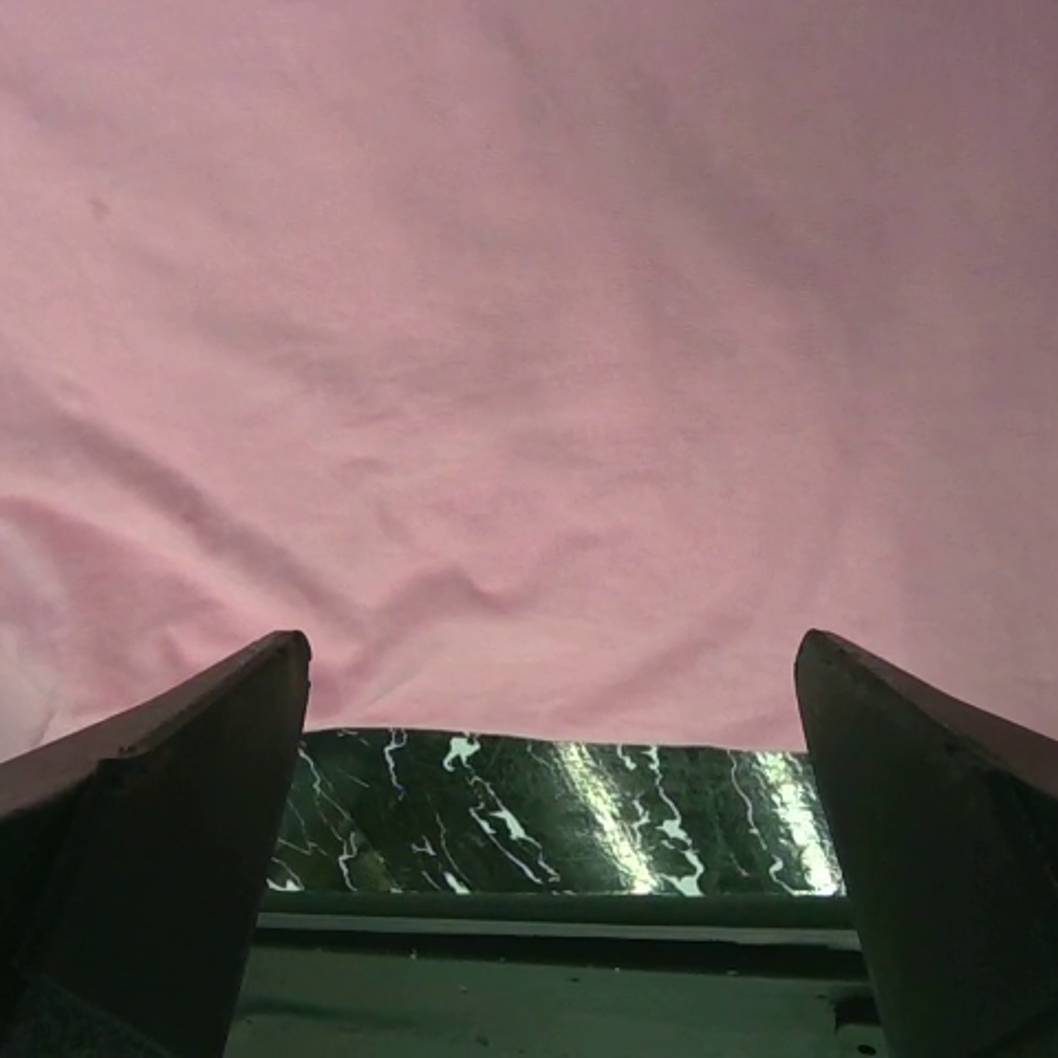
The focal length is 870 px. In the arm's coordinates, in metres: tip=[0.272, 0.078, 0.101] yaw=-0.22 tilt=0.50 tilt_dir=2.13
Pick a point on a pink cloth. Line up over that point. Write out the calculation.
Pink cloth: at (558, 353)
Going straight down, the gripper lands at: (678, 450)
Gap right in the picture ≈ -0.032 m
Gap up in the picture ≈ 0.023 m
Picture right, in the arm's axes = (cos(yaw), sin(yaw)) = (cos(-0.22), sin(-0.22)) = (0.976, -0.218)
Picture up, in the arm's axes = (-sin(yaw), cos(yaw)) = (0.218, 0.976)
Move = gap right × picture right + gap up × picture up = -0.032 × (0.976, -0.218) + 0.023 × (0.218, 0.976) = (-0.026, 0.029) m
New position = tip + move = (0.272, 0.078) + (-0.026, 0.029) = (0.246, 0.107) m
Distance to move = √((-0.026)² + 0.029²) = 0.039 m
Lined up before the move (within 0.02 m)? 0.039 ≥ 0.02, so no
